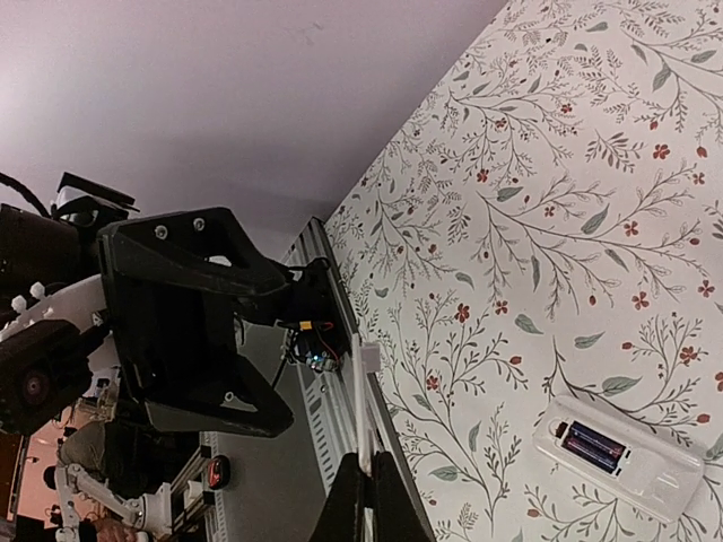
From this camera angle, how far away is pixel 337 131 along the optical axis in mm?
638

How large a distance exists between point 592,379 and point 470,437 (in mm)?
122

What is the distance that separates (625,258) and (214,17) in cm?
60.8

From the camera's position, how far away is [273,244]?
759mm

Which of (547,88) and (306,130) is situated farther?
(306,130)

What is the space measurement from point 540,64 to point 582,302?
312 mm

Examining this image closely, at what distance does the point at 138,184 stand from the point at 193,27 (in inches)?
11.48

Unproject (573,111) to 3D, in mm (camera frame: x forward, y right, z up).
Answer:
(347, 224, 169)

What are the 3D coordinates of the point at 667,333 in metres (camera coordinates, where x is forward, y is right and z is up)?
(0.216, 0.219, -0.046)

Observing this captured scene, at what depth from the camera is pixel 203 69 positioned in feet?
1.69

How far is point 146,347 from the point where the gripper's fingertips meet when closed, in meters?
0.14

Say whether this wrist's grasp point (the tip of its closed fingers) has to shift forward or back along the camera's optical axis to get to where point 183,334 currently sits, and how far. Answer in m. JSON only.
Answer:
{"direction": "forward", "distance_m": 0.098}

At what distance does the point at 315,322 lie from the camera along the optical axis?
49.7 cm

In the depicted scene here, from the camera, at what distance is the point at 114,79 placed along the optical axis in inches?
18.64

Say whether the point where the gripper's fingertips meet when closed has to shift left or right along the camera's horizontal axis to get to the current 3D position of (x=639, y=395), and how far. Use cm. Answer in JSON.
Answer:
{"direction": "right", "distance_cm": 19.7}

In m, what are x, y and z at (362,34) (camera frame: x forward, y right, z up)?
(0.540, -0.002, 0.376)

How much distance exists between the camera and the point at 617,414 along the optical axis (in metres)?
0.23

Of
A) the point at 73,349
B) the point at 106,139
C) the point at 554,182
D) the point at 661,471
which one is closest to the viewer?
the point at 73,349

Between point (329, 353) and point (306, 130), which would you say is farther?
point (306, 130)

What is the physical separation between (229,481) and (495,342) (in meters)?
0.58

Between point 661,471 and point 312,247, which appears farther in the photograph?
point 312,247

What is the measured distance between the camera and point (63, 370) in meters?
0.13

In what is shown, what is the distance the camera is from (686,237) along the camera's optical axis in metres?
0.22

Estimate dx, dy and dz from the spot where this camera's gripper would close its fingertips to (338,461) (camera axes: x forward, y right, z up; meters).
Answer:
(0.339, -0.032, -0.182)

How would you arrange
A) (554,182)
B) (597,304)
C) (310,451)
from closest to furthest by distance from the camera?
(597,304)
(554,182)
(310,451)

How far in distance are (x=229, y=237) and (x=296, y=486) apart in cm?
44.2

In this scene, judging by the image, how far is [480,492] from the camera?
0.933 feet
